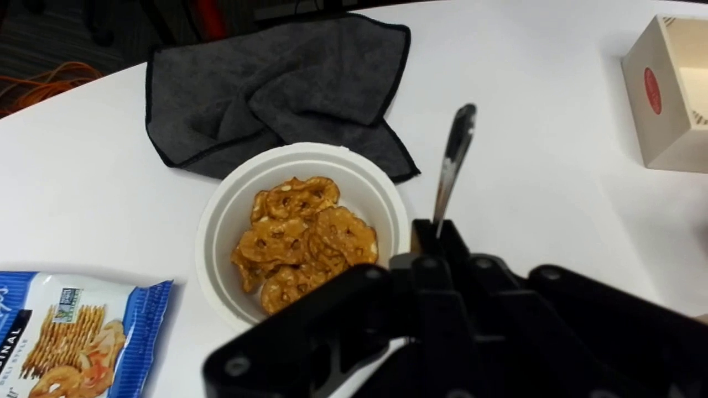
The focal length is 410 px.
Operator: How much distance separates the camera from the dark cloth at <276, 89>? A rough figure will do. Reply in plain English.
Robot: The depth is 38 centimetres.
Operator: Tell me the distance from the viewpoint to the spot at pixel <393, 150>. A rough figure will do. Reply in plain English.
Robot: 39 centimetres or so.
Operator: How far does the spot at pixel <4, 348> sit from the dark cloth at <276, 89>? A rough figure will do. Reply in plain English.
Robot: ~29 centimetres
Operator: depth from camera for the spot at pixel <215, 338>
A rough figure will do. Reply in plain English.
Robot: I'd say 32 centimetres.
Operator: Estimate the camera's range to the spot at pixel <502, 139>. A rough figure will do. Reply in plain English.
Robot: 39 centimetres from the camera.
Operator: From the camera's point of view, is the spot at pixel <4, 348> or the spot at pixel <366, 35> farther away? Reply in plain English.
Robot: I'd go with the spot at pixel <366, 35>.
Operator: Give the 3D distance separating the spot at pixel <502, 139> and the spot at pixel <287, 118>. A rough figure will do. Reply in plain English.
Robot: Around 21 centimetres.
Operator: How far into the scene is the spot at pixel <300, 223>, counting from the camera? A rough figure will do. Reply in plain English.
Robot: The spot at pixel <300, 223> sits about 33 centimetres away.
